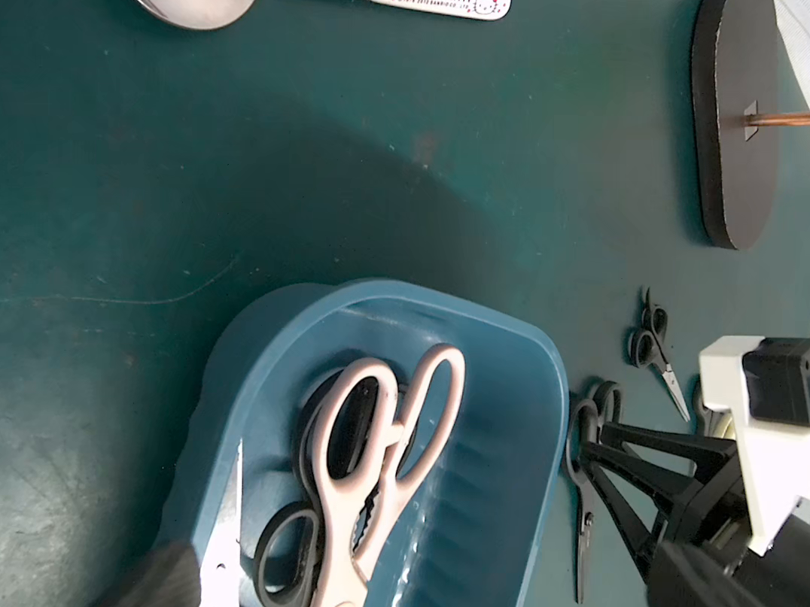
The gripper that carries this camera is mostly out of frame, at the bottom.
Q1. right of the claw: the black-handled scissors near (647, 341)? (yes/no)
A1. Yes

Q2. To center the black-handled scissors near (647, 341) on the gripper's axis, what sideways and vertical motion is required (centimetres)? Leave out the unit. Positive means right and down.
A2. (17.5, 12.8)

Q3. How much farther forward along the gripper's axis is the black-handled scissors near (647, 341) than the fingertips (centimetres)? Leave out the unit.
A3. 27.9

